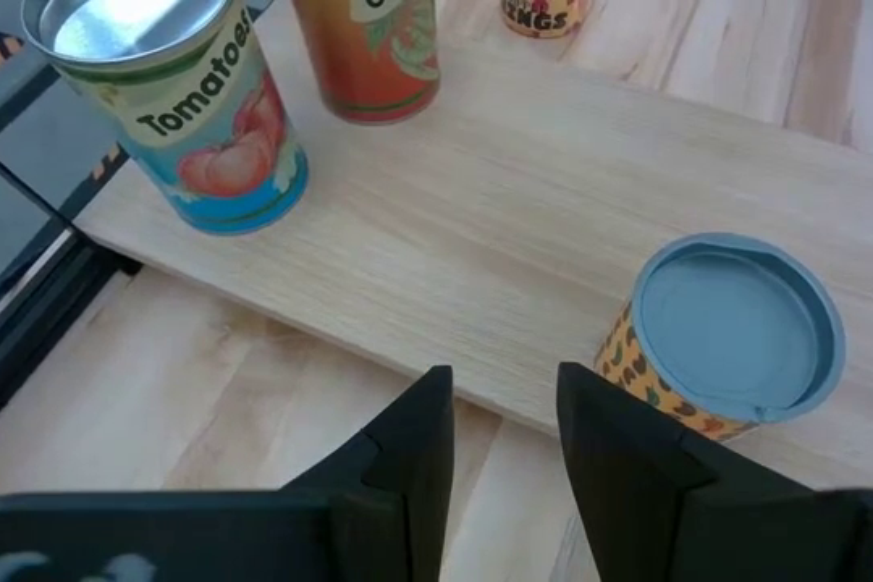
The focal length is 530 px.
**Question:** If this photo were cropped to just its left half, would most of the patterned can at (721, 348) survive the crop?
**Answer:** No

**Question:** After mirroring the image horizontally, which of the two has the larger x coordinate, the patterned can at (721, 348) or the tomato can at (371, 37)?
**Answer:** The tomato can

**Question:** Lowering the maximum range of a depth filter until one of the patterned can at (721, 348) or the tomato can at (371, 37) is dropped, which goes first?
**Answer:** The tomato can

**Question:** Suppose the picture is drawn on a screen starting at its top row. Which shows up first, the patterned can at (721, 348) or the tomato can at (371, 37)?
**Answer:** The tomato can

